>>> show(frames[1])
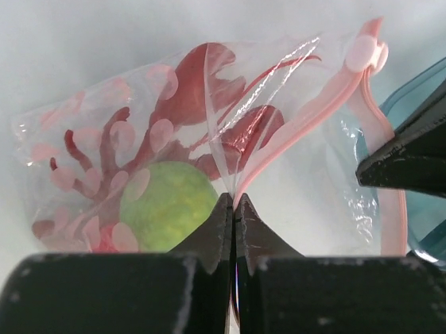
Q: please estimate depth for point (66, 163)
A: Roughly 324 mm.
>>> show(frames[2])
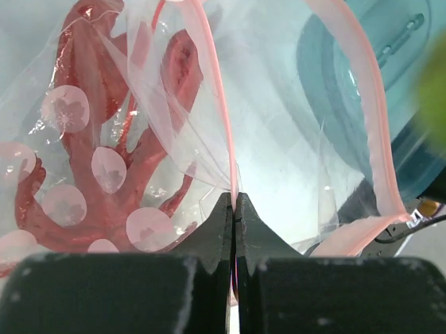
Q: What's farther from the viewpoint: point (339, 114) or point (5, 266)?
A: Point (339, 114) lies farther out.
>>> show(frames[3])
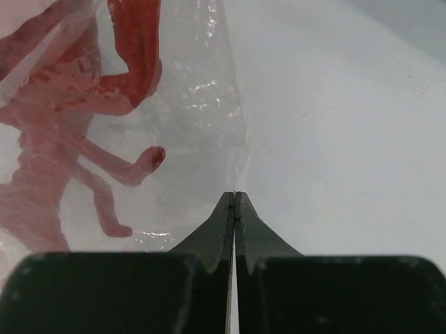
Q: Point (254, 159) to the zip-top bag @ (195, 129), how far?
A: Just about 48 mm.
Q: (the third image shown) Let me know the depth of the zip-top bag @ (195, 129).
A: Close to 227 mm.
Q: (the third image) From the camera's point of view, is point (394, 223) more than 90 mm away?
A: yes
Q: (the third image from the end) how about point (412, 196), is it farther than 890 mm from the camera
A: no
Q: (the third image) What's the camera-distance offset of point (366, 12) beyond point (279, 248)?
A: 112 mm farther.
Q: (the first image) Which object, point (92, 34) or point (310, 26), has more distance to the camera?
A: I'd go with point (310, 26).
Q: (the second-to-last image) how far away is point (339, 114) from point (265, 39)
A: The distance is about 130 mm.
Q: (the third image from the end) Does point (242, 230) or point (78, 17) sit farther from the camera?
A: Point (78, 17) is farther.
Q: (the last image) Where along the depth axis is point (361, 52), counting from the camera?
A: I'd estimate 200 mm.
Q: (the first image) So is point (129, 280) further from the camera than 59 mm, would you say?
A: no
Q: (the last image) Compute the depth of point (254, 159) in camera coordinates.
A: 225 mm or so.
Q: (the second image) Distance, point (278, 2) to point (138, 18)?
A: Roughly 135 mm in a straight line.
